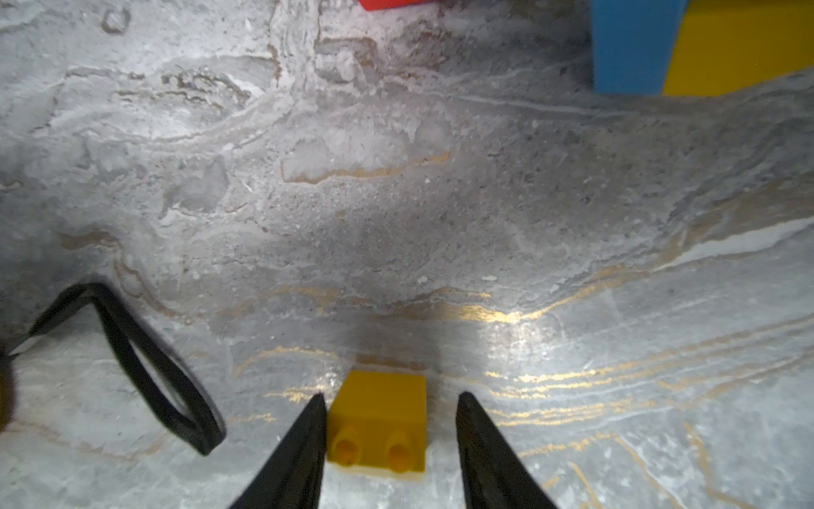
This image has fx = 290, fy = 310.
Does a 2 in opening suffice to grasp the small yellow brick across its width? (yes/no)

Yes

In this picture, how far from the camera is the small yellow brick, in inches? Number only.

3.5

